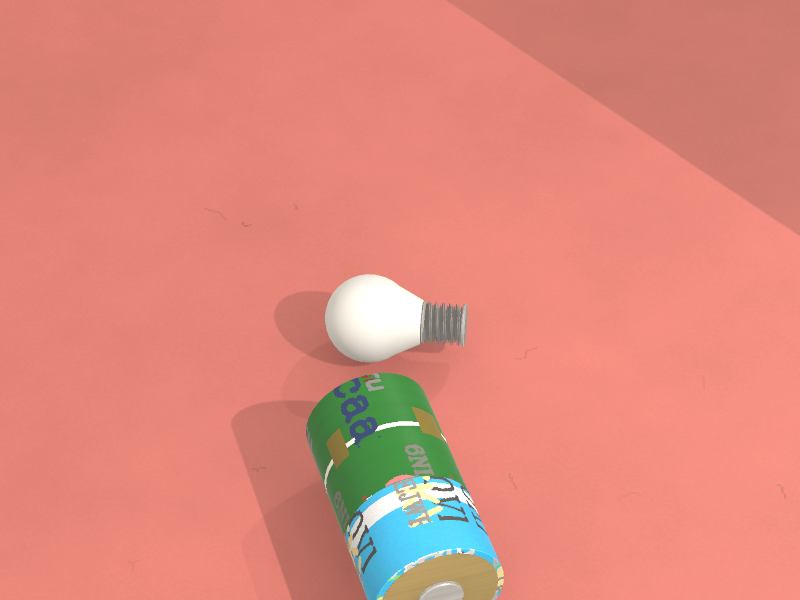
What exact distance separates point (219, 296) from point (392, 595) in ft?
0.445

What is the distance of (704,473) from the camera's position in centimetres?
58.2

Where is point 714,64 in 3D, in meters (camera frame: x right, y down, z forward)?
(0.100, -0.075, 0.705)

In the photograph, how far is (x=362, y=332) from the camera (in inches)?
23.48

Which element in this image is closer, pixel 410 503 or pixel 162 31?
pixel 410 503

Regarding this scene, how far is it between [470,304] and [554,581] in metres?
0.101

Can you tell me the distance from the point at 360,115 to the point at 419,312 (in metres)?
0.108

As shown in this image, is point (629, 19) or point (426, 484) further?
point (629, 19)

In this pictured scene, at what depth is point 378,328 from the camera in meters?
0.596

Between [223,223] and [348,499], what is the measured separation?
13.7 cm

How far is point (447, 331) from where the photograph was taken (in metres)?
0.603

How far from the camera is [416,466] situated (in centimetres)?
54.1

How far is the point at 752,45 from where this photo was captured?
2.335 feet

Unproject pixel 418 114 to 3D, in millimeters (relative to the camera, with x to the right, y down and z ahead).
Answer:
(6, -58, 689)

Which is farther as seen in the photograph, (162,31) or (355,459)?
(162,31)

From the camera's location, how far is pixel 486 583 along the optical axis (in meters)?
0.536

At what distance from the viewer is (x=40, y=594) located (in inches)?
21.89
